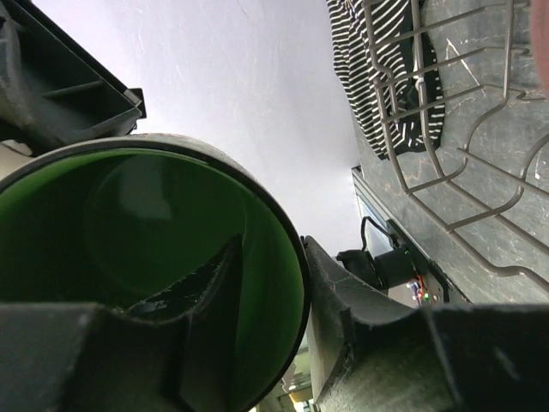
Operator: What's the camera-distance offset of the surface at (x=162, y=93) beyond the surface at (x=69, y=47)?
Robot: 51.2 centimetres
Operator: How much farther away does the surface at (x=134, y=277) sit than the surface at (x=405, y=353)?
Robot: 13.5 centimetres
Operator: Which has the larger depth value, the surface at (x=431, y=231) or the surface at (x=521, y=272)?
Robot: the surface at (x=431, y=231)
Operator: Let me know the depth of the surface at (x=357, y=89).
Robot: 51.5 centimetres
Operator: Give an estimate of the distance between the surface at (x=134, y=277) and the surface at (x=405, y=353).
Robot: 16.3 centimetres
Operator: Please estimate how far the surface at (x=521, y=272) lies from the surface at (x=431, y=231).
Robot: 32.7 centimetres
